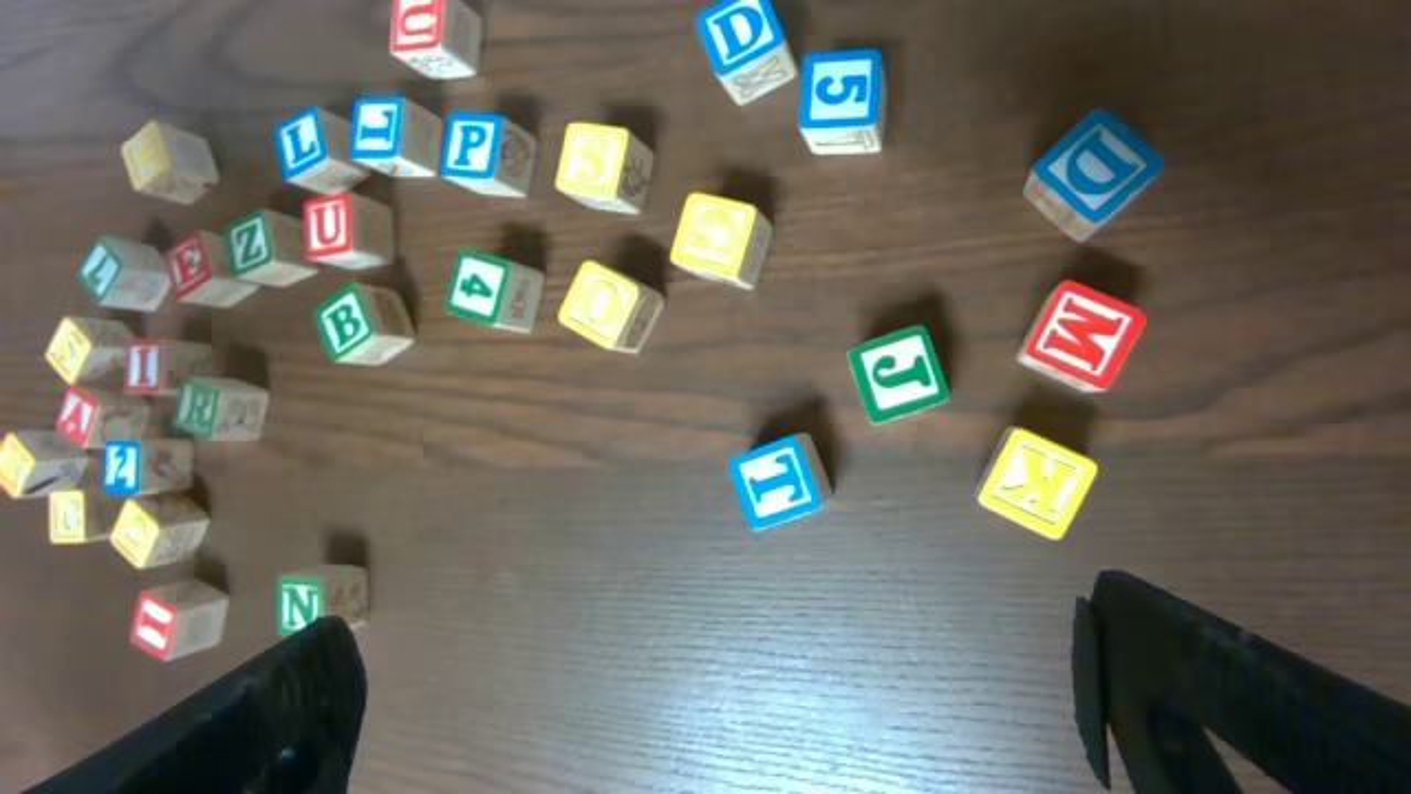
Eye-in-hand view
How wide must the gripper open to fit around the cube at [845, 78] in m? Answer in JSON.
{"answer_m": 0.032}
What's the distance to the yellow block at [596, 312] from the camera position in m? Answer in JSON.
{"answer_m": 0.305}
how far away is the cube at [845, 78] from the camera in this shot
Give it in m. Answer in JSON.
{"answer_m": 0.273}
